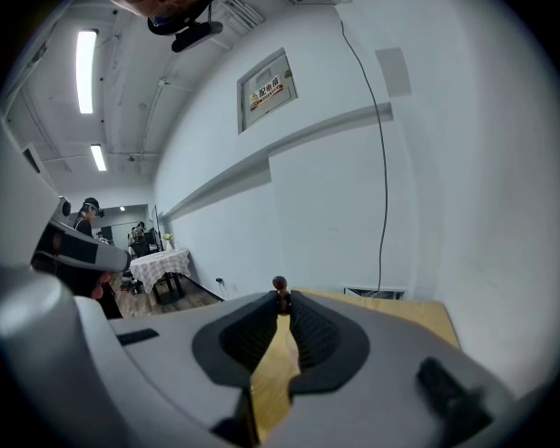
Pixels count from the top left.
Q: Which lies at the greater depth: point (358, 244) or the checked-cloth table seen at (163, 262)? Tell me briefly.
A: Probably the checked-cloth table seen at (163, 262).
Q: Depth check: which is nearer the camera, point (368, 121) or point (178, 117)? Tell me briefly.
A: Point (368, 121), by the look of it.
Q: Where along the depth axis is point (272, 199), counting from the camera? Tell me briefly.
A: Roughly 921 millimeters from the viewpoint.
Q: Which is at less depth: point (200, 144) or point (312, 153)? Tell me briefly.
A: The nearer one is point (312, 153).
Q: Along the viewing direction, how far away is point (232, 203)? Tell me briefly.
A: It's roughly 1191 millimeters from the lens.
Q: how far away is point (232, 203) from point (368, 121)
Tell me briefly.
A: I get 1126 millimeters.
